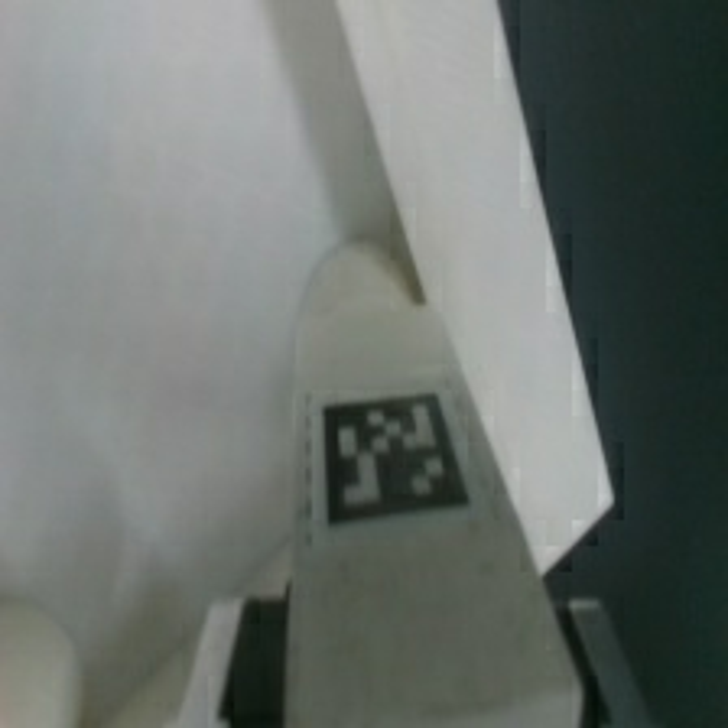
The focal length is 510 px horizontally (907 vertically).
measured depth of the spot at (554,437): 0.12 meters
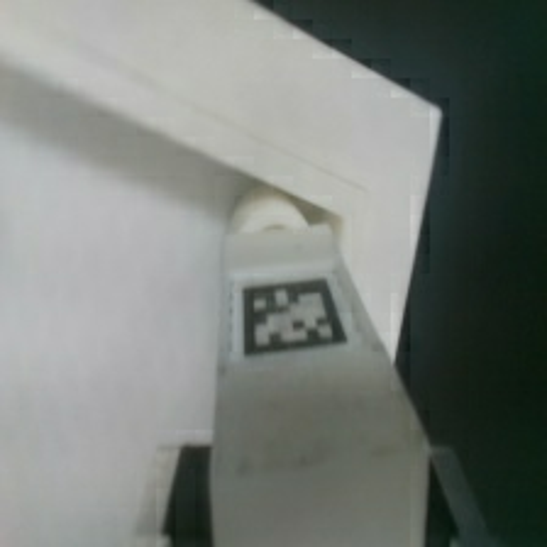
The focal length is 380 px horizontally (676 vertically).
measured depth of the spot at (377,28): 0.15 meters
